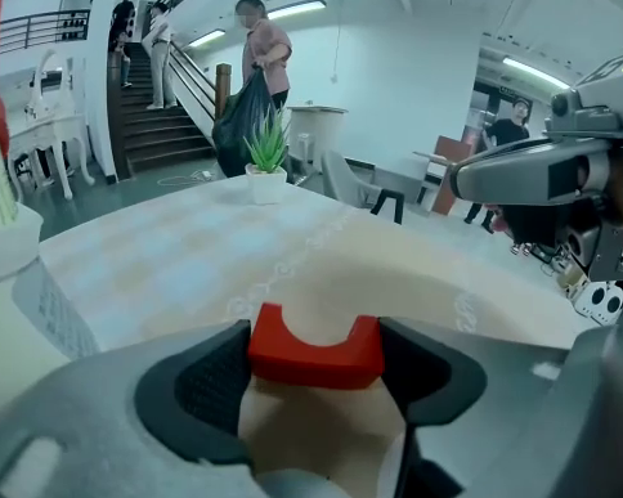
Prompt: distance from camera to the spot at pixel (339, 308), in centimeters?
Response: 14.6 cm.

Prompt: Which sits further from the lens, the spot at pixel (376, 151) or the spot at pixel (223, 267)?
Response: The spot at pixel (376, 151).

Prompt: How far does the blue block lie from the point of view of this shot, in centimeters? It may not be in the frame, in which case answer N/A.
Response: N/A

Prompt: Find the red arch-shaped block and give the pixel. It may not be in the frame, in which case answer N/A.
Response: (316, 350)

